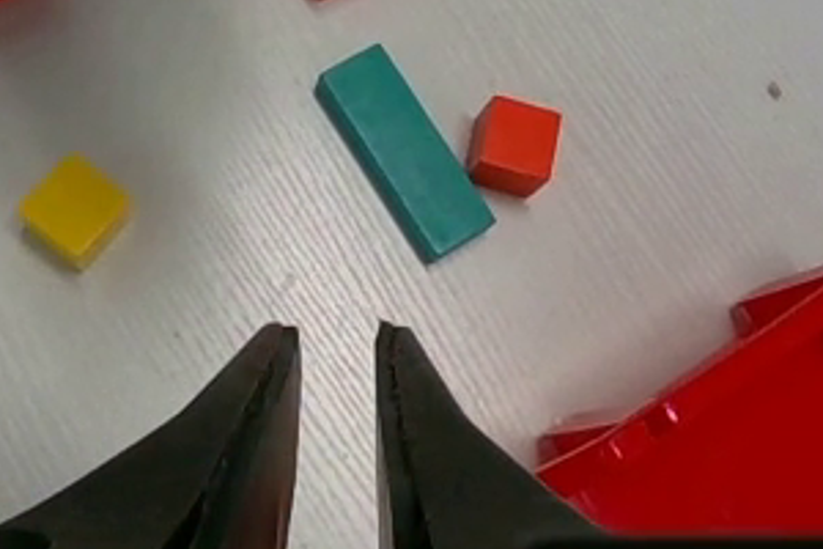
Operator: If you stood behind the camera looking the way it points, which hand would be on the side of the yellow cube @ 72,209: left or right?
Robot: left
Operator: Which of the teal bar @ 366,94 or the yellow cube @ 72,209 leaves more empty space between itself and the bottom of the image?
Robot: the teal bar
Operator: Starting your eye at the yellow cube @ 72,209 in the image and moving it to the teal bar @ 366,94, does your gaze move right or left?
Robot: right
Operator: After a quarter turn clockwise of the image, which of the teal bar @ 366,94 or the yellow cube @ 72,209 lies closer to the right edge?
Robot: the teal bar
